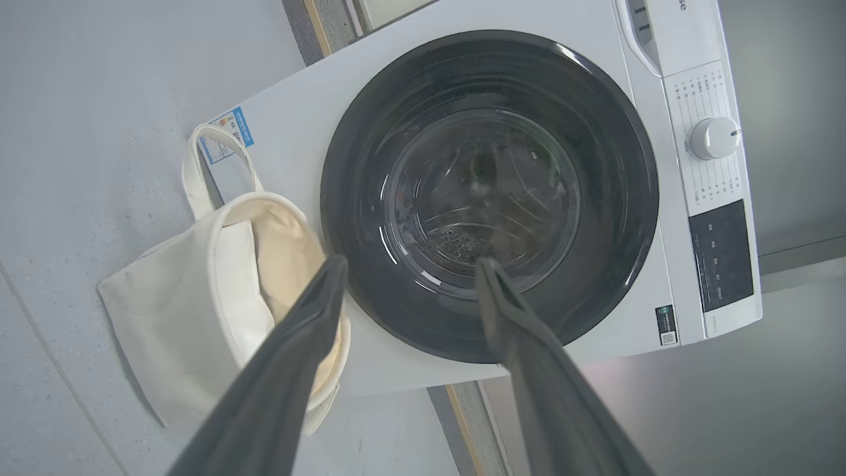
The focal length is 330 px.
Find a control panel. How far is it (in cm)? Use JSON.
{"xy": [721, 264], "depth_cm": 45.9}
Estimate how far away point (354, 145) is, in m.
0.490
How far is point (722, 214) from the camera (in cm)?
44.4
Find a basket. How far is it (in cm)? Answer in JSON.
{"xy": [172, 317], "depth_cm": 36.9}
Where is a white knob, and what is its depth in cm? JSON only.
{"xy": [714, 137], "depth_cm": 40.6}
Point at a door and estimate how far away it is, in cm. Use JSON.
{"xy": [615, 198], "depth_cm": 43.0}
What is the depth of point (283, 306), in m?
0.576
